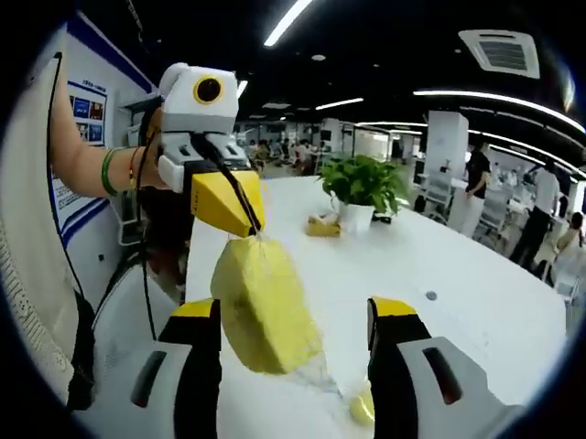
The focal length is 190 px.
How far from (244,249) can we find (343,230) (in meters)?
0.725

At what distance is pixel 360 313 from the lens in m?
0.391

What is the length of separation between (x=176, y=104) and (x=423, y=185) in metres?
3.942

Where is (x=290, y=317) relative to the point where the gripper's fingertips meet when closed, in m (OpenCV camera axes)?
(-0.013, -0.005, -0.042)

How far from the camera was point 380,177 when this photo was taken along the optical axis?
655mm

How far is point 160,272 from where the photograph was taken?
1.408m

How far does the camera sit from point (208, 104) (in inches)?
5.59

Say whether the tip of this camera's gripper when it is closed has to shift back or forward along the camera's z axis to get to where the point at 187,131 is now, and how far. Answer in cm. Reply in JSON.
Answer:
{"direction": "forward", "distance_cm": 2.0}

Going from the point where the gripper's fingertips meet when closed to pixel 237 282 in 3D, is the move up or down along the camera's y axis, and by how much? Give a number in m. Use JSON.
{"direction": "up", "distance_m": 0.021}

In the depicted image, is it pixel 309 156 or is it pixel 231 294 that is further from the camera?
pixel 309 156

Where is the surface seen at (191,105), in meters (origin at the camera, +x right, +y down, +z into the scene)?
(-0.090, -0.097, 0.132)

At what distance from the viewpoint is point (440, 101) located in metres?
3.073

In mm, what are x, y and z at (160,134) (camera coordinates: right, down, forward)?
(-118, -72, 130)

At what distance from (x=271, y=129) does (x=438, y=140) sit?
188.84 inches

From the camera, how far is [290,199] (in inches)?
48.07

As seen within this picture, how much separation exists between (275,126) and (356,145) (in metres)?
2.601

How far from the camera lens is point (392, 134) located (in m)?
4.962

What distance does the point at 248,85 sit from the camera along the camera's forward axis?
3.704 meters

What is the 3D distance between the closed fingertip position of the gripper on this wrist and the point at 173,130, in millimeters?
178

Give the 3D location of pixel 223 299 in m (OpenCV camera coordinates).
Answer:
(-0.044, 0.052, 0.108)

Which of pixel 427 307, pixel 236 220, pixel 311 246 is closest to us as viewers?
pixel 236 220

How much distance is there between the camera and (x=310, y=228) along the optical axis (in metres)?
0.749

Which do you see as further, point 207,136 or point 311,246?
point 311,246

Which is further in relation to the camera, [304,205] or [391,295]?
[304,205]

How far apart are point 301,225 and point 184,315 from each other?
775mm

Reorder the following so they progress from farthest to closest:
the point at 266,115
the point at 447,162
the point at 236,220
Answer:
the point at 266,115, the point at 447,162, the point at 236,220

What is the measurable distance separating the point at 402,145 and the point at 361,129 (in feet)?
4.575
